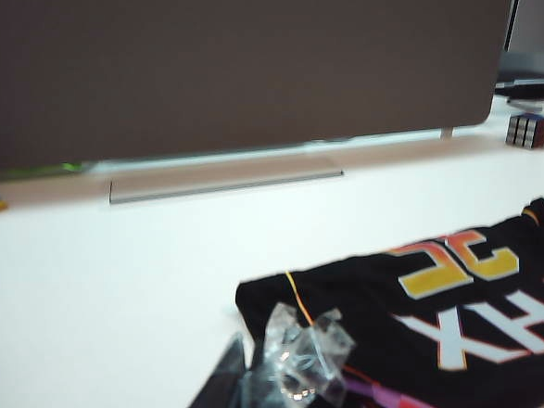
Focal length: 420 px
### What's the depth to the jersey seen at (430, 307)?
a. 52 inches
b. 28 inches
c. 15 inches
c

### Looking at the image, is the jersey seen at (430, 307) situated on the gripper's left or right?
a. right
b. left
a

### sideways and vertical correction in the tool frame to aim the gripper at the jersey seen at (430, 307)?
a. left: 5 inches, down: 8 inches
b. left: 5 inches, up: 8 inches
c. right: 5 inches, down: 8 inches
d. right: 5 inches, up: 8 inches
c

